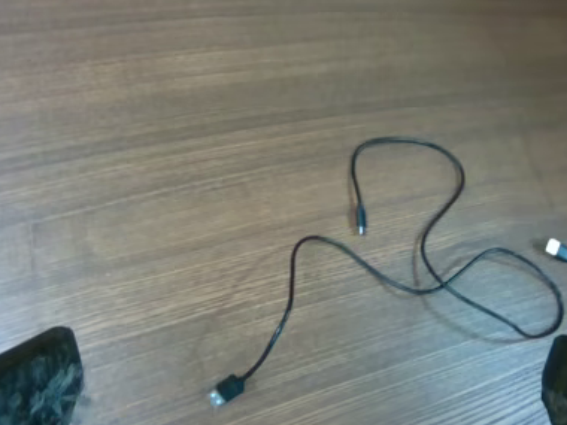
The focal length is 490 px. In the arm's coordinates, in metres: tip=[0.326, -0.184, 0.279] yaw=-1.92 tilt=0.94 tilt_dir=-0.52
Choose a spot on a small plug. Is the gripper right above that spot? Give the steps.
Small plug: pixel (230, 388)
Where the gripper would land: (223, 409)
Error right in the picture ≈ 0.004 m
Error up in the picture ≈ 0.013 m
Picture right, in the arm's axes = (cos(yaw), sin(yaw)) = (cos(-1.92), sin(-1.92)) = (-0.342, -0.940)
Picture up, in the arm's axes = (-sin(yaw), cos(yaw)) = (0.940, -0.342)
Move = error right · picture right + error up · picture up = 0.004 · (-0.342, -0.940) + 0.013 · (0.940, -0.342) = (0.011, -0.008) m
Goal = tip + move = (0.326, -0.184) + (0.011, -0.008) = (0.337, -0.192) m
Distance to move = √(0.011² + (-0.008)²) = 0.014 m
Lined up (within 0.02 m)? 0.014 < 0.02, so yes
